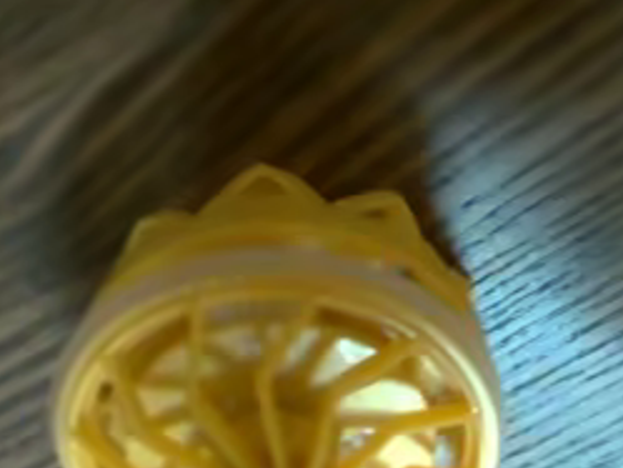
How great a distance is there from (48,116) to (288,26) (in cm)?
3.2

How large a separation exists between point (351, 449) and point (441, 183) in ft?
0.120

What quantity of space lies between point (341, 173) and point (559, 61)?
3.0 cm

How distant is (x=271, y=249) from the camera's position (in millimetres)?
87

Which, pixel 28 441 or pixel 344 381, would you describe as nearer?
pixel 344 381

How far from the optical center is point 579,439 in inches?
4.95

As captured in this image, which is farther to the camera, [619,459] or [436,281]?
[619,459]

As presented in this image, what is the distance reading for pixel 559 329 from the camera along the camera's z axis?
11.5 cm

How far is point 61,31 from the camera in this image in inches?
3.79

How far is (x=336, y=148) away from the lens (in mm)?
103

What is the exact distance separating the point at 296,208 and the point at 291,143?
0.038ft

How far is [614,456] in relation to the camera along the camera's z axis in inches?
5.02

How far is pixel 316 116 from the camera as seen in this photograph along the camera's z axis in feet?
0.331

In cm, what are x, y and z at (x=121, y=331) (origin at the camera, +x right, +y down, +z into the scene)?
(-2.0, 1.0, 8.7)

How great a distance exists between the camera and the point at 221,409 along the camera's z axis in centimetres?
8.8

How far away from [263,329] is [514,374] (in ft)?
0.164

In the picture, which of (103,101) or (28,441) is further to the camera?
(28,441)

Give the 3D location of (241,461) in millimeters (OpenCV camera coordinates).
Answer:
(-7, 24, 87)

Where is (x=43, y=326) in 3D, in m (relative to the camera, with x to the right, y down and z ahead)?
(-0.038, 0.013, 0.117)

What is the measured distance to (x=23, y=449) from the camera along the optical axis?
12.8 cm
